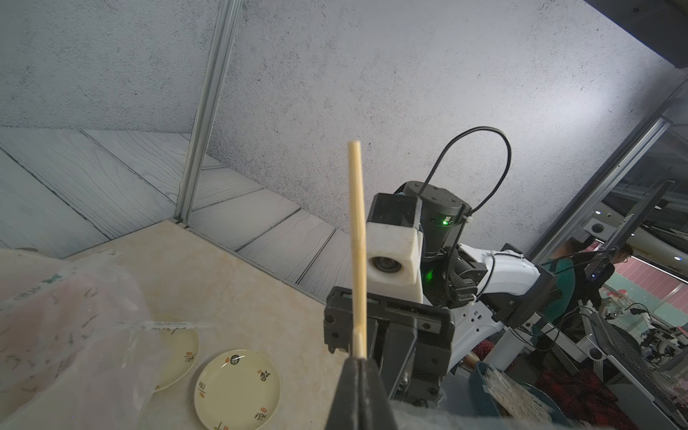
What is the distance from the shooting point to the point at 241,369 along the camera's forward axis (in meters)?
0.478

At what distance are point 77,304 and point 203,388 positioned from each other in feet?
0.938

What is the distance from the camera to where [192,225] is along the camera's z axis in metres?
0.799

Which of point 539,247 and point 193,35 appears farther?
point 539,247

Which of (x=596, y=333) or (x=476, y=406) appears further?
(x=476, y=406)

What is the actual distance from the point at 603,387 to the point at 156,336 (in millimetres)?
1703

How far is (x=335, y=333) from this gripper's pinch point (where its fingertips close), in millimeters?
99

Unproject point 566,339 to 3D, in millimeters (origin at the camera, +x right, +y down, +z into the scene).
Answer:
(563, 273, 628)

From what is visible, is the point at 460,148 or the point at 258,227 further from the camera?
the point at 258,227

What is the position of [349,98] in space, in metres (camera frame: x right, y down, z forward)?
(-0.006, -0.315, 0.625)

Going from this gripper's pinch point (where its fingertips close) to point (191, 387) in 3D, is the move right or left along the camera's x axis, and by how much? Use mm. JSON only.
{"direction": "left", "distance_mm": 281}

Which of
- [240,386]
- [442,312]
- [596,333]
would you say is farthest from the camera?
[596,333]

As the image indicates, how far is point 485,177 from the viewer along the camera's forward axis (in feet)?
2.134

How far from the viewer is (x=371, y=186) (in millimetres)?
695

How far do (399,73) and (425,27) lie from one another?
10.1 cm

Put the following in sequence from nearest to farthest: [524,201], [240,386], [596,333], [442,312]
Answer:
[442,312], [240,386], [596,333], [524,201]

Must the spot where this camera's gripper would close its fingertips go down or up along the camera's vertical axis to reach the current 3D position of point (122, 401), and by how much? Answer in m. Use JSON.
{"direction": "down", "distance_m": 0.099}

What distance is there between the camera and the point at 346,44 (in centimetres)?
58.4

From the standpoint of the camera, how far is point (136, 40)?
0.434 metres

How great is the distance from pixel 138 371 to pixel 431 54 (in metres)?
0.738

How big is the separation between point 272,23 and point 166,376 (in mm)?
739

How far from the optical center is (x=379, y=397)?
7.1 cm

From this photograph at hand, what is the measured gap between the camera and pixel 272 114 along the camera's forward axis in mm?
660

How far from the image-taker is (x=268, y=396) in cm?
46.4

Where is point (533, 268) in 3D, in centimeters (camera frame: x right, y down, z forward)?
(29.9, 6.2, 39.6)

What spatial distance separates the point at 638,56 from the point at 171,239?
120.3 cm

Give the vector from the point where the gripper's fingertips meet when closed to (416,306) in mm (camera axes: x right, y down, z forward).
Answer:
(48, 5, 85)
